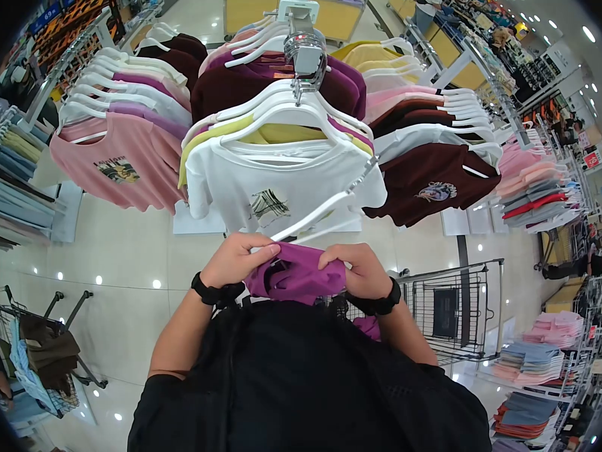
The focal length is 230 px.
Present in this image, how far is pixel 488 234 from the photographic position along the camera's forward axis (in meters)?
1.94

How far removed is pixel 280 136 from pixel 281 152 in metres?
0.03

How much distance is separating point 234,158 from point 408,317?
0.42 meters

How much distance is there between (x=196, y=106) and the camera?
0.48m

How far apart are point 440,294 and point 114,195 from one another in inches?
61.69

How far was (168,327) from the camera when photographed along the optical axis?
0.33 m

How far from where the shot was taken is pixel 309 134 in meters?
0.41

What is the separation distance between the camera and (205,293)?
350 mm

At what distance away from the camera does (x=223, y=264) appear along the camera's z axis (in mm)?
350

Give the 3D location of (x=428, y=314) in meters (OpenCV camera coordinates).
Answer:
(0.703, 0.486, 1.072)

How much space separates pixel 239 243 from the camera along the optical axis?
1.166ft

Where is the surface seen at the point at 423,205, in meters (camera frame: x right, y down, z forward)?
(0.484, -0.082, 0.827)

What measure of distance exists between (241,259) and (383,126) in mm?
540

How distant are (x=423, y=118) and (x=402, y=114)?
6.1cm

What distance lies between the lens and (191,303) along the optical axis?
0.34m

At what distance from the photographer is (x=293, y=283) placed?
1.250ft

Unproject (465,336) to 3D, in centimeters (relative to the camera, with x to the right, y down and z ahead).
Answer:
(165.0, 110.1, 168.5)
